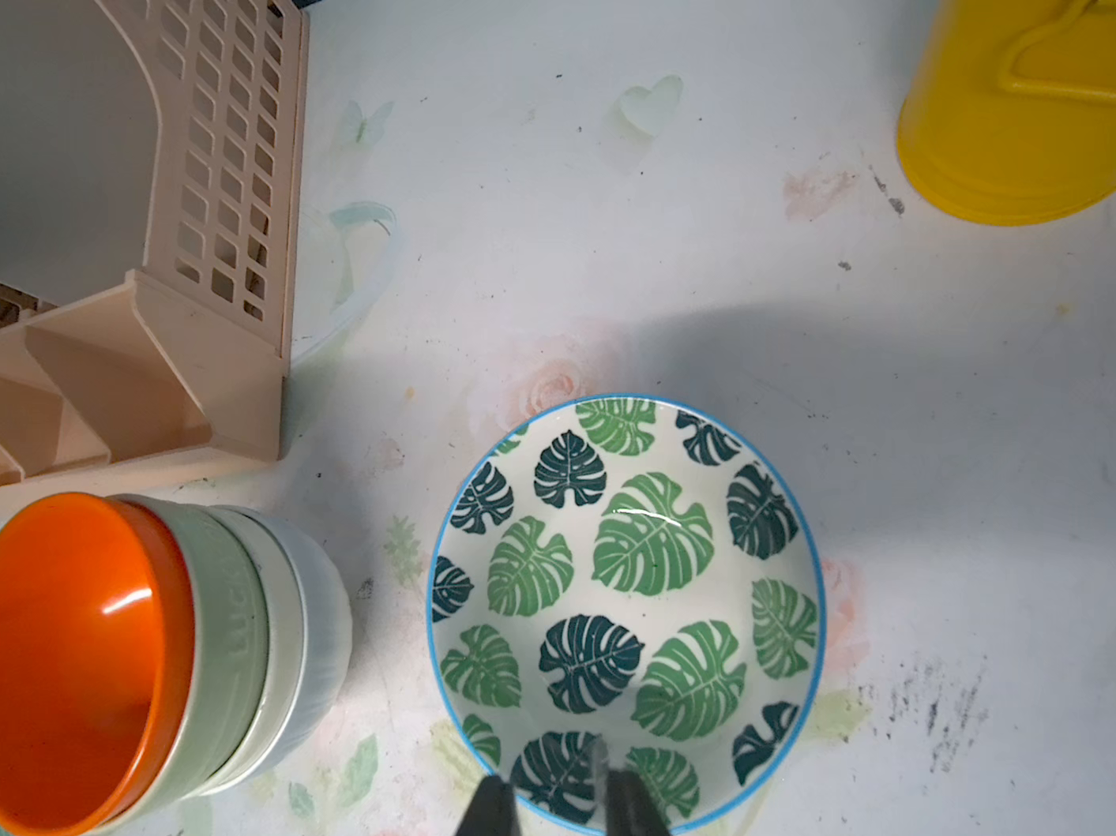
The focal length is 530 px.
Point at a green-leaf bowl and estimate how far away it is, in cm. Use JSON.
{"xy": [626, 605], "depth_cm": 21.2}
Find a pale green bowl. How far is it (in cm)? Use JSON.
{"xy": [227, 605], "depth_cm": 19.8}
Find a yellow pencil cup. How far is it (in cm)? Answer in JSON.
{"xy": [1061, 108], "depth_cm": 17.5}
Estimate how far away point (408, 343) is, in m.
0.317
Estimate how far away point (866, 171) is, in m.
0.249
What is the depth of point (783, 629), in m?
0.163
